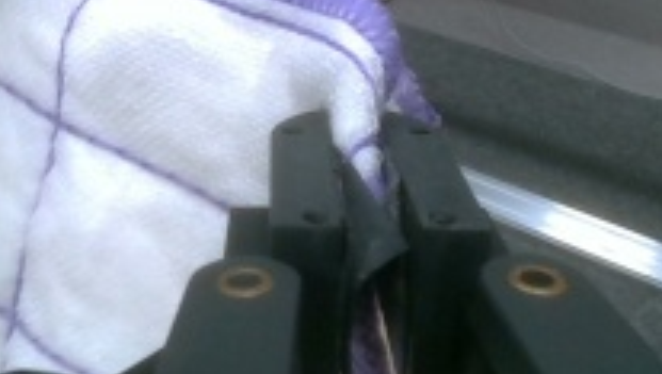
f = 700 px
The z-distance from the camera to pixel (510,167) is 135.0 cm.
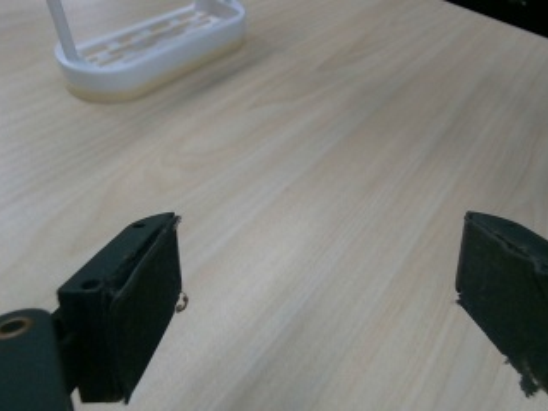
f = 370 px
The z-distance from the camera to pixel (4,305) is 16.3 cm.
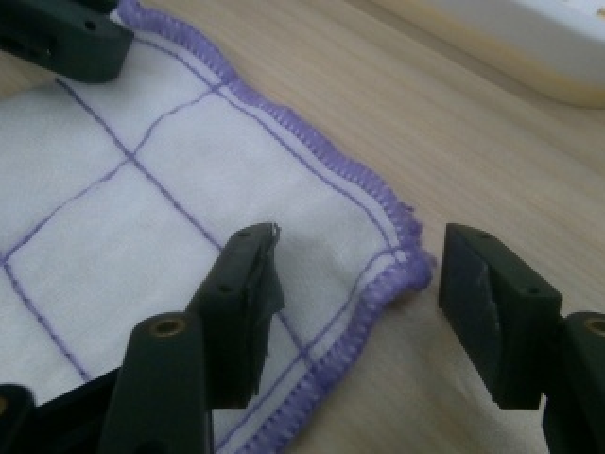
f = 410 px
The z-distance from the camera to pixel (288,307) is 9.9 cm.
